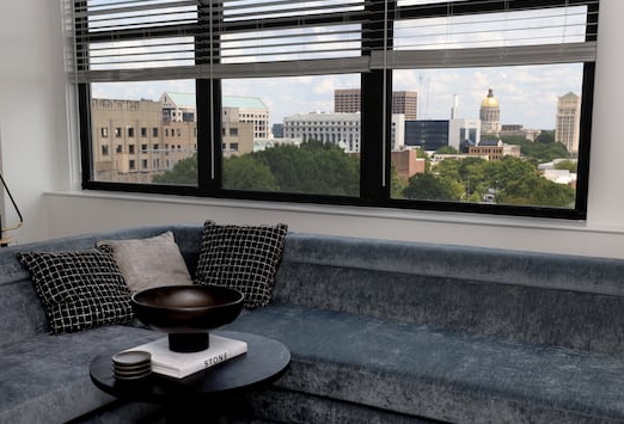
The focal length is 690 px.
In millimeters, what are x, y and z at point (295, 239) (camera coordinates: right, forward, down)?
(-75, 3199, 127)

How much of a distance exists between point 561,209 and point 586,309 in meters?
0.65

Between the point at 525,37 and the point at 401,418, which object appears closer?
the point at 401,418

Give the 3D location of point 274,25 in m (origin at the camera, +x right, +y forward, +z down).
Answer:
(-0.20, 3.76, -1.01)

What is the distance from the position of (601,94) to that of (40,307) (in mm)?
2464

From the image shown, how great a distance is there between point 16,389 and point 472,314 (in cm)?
170

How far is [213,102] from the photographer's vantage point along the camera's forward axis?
3.99m

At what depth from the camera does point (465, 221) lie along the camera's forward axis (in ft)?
10.5

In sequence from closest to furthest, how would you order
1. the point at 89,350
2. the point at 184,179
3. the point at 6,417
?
1. the point at 6,417
2. the point at 89,350
3. the point at 184,179

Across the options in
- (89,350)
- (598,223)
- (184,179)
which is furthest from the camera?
(184,179)

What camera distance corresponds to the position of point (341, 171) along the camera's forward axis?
12.0 ft

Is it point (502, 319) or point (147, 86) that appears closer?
point (502, 319)

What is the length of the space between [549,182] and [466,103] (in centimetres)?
53

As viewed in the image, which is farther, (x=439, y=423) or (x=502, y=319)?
(x=502, y=319)

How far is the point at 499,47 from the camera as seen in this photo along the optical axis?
313 centimetres

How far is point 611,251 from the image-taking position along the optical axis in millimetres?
2896

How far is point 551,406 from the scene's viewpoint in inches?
80.8

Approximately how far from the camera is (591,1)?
2936 mm

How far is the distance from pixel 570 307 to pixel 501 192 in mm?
788

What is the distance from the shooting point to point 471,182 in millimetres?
3325

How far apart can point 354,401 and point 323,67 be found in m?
1.86

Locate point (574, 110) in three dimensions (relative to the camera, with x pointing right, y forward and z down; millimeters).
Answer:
(1147, 3062, -444)

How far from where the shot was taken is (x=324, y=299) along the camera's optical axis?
308 cm
